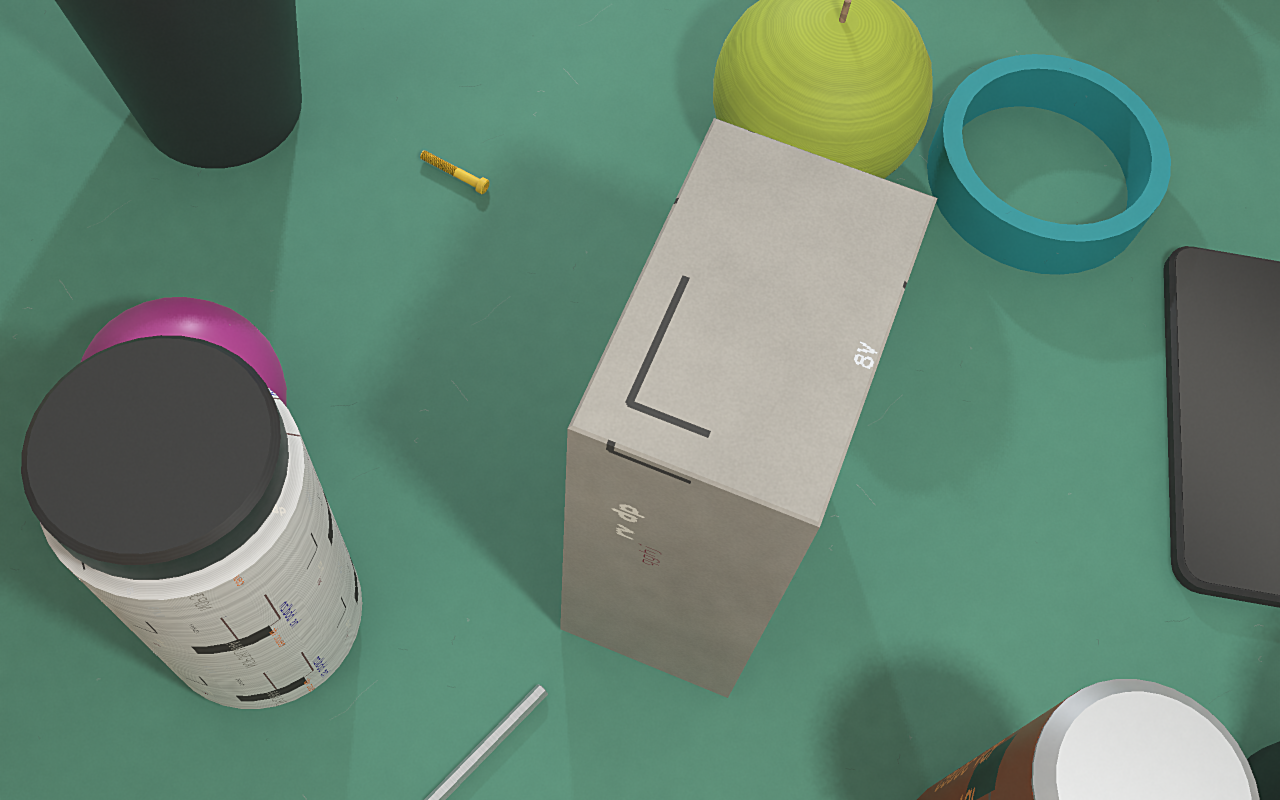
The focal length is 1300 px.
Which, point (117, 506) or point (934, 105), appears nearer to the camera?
point (117, 506)

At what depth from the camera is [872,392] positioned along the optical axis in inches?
19.17

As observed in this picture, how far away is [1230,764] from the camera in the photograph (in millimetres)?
298

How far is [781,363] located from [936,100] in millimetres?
289

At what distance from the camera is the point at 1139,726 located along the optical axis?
0.301 meters

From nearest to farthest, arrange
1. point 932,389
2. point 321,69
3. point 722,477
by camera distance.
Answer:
point 722,477, point 932,389, point 321,69

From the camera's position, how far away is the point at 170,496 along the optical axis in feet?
0.990

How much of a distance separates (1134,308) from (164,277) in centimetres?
37.4

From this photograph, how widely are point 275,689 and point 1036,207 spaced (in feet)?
1.136

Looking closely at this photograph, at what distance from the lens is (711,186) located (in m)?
0.324

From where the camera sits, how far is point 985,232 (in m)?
0.508

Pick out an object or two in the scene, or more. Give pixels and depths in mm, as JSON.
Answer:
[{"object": "jar", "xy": [195, 517], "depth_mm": 300}, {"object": "box", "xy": [729, 401], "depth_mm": 298}]

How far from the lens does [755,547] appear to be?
311 millimetres

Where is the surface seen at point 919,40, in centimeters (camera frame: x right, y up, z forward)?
(10.3, 13.3, 47.9)

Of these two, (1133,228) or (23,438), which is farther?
(1133,228)

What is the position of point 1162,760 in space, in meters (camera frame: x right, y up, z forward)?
(0.120, -0.083, 0.298)

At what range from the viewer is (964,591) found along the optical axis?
1.491ft

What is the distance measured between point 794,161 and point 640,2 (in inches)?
10.33
